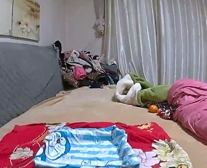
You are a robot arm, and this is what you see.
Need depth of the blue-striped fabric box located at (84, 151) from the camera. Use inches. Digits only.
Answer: 22.1
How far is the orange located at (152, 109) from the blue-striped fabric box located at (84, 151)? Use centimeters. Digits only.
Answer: 65.9
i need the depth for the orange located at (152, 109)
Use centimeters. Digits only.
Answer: 106.7
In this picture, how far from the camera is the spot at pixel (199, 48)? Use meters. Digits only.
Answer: 2.643
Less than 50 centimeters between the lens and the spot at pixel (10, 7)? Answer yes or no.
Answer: No
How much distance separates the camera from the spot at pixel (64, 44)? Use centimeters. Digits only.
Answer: 276.3
